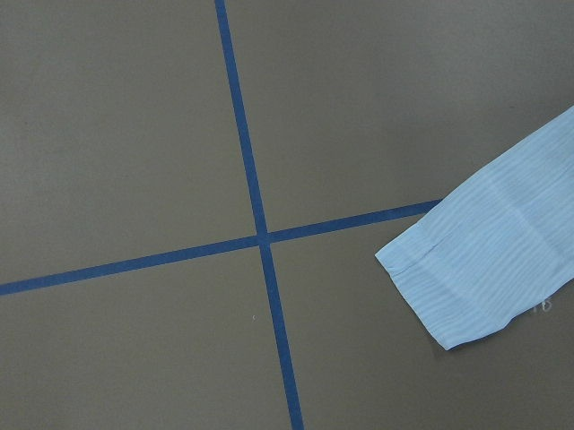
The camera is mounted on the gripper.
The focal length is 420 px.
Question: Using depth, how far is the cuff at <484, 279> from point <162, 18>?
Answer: 0.397 m

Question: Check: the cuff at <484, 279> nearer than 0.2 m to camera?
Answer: No

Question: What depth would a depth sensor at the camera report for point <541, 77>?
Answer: 0.402 m

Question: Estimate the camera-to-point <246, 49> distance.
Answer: 0.413 m

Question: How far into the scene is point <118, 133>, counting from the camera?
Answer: 0.398 m

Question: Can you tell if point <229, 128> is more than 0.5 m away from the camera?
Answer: No

